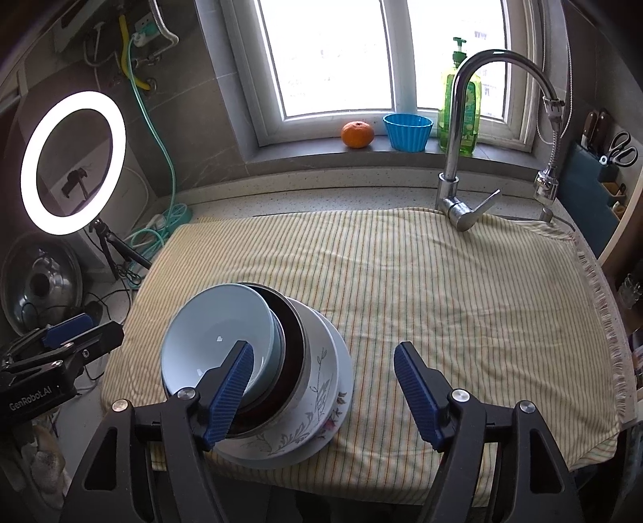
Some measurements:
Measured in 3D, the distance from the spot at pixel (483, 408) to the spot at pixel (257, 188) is sixty-two centimetres.
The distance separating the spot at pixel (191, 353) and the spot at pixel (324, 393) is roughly thirteen centimetres.
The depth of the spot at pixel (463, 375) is twenty-three centimetres.
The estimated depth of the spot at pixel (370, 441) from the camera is twenty-one centimetres.
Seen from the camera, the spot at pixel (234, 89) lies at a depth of forty-three centimetres.
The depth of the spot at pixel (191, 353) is eighteen centimetres.
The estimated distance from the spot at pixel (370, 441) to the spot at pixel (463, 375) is twelve centimetres.
